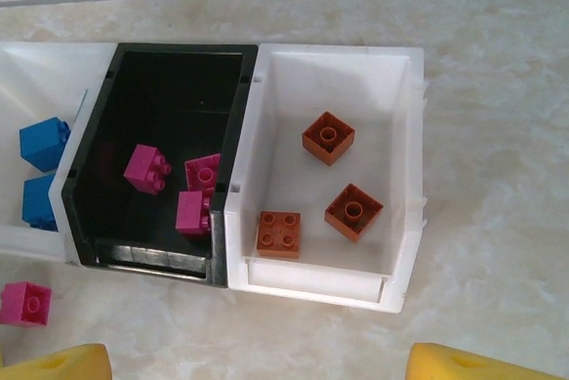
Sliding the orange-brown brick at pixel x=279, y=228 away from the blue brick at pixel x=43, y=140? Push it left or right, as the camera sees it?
Right

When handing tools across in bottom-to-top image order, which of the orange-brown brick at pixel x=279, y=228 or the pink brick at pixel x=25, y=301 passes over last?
The orange-brown brick

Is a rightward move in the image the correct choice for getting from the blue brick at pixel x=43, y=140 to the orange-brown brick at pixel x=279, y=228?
Yes

